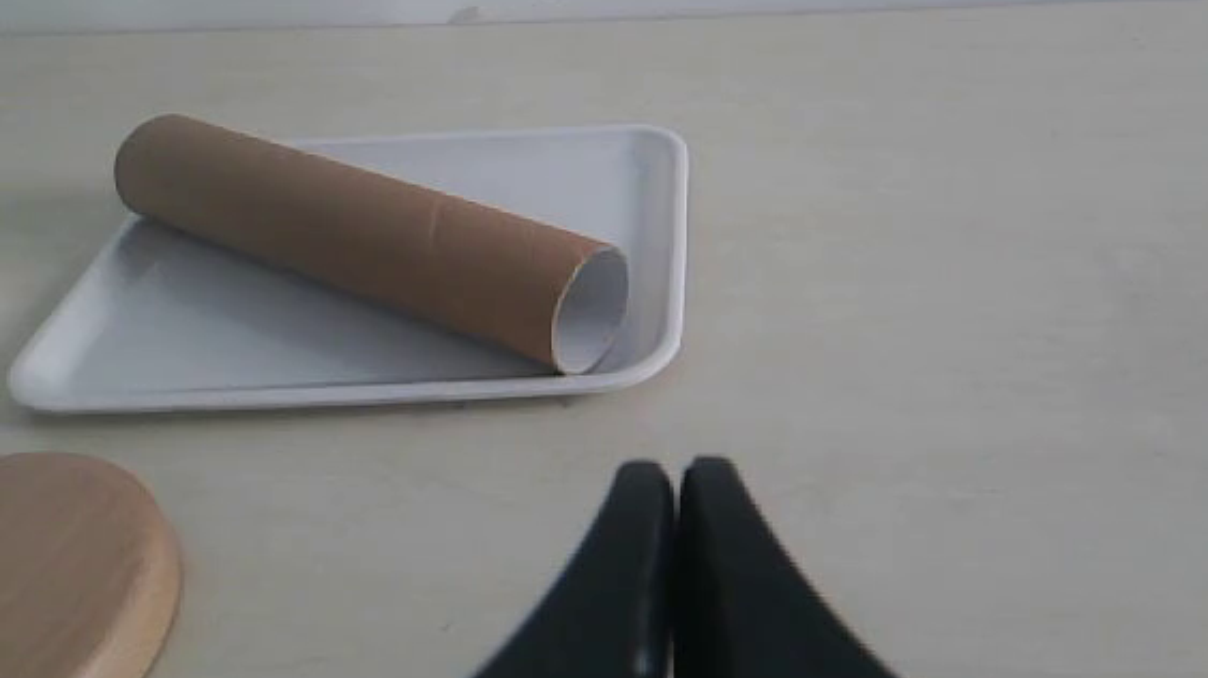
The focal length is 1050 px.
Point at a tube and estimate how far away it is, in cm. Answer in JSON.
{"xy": [365, 239], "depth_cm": 41.3}
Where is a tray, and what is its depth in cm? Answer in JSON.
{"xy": [653, 170], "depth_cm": 51.6}
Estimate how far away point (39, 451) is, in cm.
39.8
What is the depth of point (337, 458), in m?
0.380
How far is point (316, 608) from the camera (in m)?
0.327
